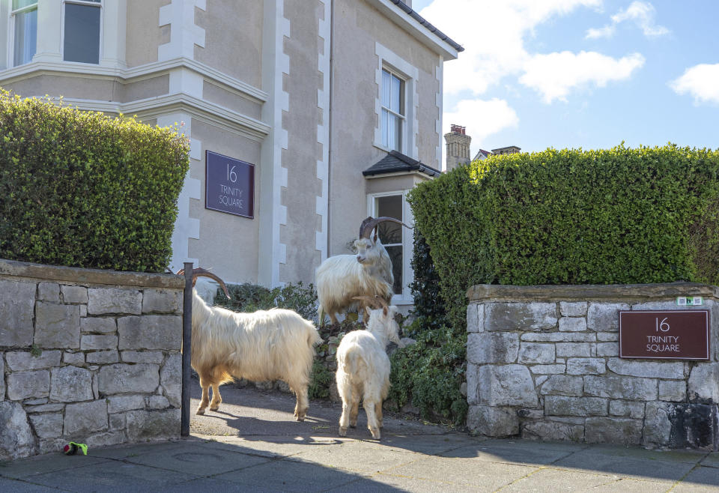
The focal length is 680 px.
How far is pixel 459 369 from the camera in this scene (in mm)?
8266

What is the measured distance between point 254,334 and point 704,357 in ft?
15.9

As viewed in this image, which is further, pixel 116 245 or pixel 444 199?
pixel 444 199

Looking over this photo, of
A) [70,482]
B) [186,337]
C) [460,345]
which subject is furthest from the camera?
[460,345]

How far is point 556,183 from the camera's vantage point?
24.8 ft

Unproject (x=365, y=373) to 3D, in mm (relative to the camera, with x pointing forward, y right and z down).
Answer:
(7234, 68, 1354)

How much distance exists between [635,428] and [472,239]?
280 cm

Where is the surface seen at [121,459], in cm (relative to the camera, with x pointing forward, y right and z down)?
(578, -203, 182)

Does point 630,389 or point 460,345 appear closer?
point 630,389

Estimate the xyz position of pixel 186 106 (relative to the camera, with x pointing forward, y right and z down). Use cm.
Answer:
(1118, -285, -230)

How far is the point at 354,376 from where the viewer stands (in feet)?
23.8

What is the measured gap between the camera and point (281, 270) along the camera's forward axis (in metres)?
12.7

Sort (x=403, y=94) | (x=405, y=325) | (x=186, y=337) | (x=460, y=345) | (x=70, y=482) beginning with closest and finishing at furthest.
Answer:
1. (x=70, y=482)
2. (x=186, y=337)
3. (x=460, y=345)
4. (x=405, y=325)
5. (x=403, y=94)

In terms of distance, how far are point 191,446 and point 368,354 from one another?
6.63ft

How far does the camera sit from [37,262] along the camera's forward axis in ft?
20.1

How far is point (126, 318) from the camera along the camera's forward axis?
6.59 meters

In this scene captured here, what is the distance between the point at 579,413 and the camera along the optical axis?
7.20 metres

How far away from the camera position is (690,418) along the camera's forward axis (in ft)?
22.2

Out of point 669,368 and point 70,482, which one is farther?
point 669,368

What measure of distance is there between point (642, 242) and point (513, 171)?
160 centimetres

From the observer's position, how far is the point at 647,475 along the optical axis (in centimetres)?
561

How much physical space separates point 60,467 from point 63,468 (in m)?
0.07

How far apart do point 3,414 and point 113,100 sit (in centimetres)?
733
